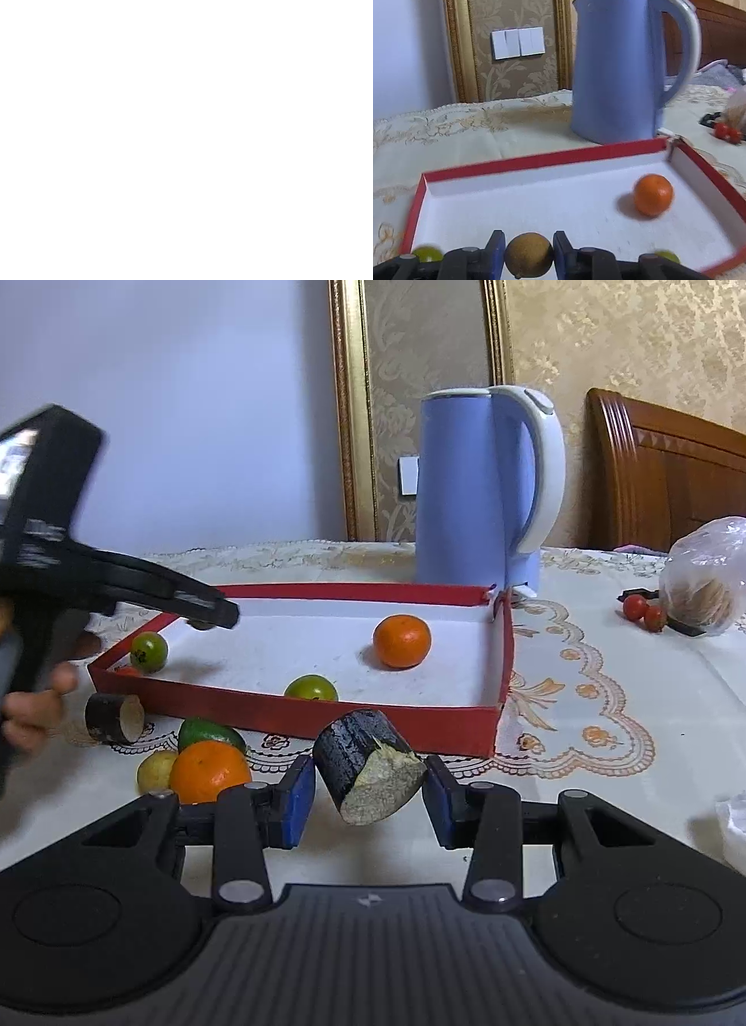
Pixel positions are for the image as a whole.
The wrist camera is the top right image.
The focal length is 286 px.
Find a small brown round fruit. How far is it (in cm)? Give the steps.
Position in the image: (529, 255)
Edges: (527, 232), (530, 277)
Apparent span = sqrt((530 - 527)^2 + (277 - 232)^2) = 45 px
Physical span ≈ 2.2 cm
Depth = focal length * physical span / apparent span = 286 * 2.2 / 45 = 14.0 cm
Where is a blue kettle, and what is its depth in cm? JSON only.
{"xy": [618, 63], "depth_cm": 35.2}
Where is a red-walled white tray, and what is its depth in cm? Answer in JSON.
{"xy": [522, 160], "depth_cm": 32.0}
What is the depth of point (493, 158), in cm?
39.3
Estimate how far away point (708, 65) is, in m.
1.143
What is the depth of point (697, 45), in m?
0.304
